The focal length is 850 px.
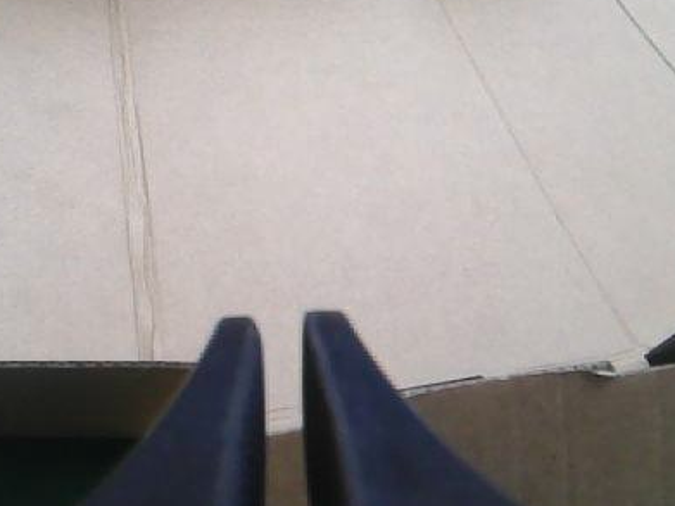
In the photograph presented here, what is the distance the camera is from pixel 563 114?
412 millimetres

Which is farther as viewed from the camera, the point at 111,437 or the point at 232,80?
the point at 232,80

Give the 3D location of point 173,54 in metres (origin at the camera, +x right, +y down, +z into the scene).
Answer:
(-0.083, -0.100, 0.420)

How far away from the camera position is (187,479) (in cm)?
7.9

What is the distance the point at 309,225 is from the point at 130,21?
0.166 metres

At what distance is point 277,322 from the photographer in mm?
326

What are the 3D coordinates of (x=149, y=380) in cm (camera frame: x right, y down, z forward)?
(-5.8, 3.9, 26.5)

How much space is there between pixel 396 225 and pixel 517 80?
118 mm

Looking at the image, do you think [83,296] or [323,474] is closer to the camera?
[323,474]

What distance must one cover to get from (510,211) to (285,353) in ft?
0.391

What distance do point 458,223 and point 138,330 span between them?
0.139 m

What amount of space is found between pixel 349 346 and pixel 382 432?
20mm

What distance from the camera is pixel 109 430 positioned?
28.4 centimetres

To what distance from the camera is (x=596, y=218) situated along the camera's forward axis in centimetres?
37.2

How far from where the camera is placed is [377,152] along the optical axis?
38.6cm

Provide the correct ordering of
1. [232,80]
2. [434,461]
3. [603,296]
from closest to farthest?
[434,461] < [603,296] < [232,80]

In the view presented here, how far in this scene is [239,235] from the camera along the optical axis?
351mm

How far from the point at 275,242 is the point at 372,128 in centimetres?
8.2

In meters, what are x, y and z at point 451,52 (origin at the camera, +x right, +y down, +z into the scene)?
(0.059, -0.103, 0.436)

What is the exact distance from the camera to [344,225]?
35.8 cm

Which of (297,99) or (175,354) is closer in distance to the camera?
(175,354)

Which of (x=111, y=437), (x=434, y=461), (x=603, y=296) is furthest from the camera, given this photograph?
(x=603, y=296)

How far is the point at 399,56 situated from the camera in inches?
17.01
